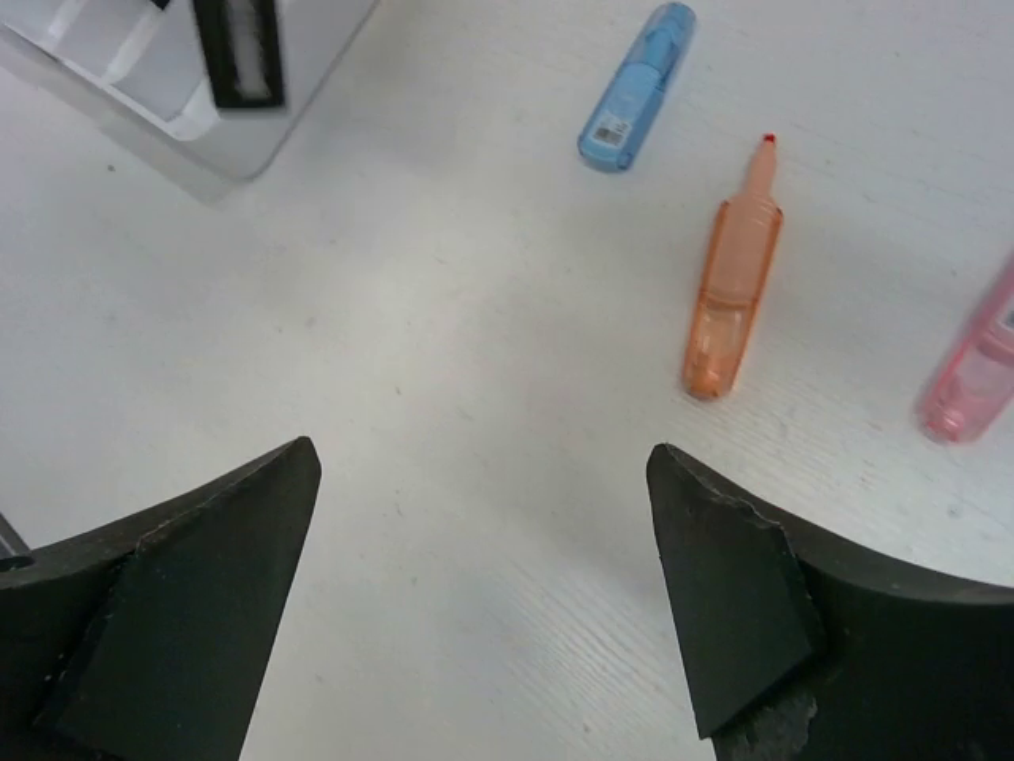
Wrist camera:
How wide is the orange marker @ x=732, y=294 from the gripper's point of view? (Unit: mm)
About 25 mm
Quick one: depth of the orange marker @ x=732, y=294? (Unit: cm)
About 25.3 cm
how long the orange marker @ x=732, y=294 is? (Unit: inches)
About 4.7 in
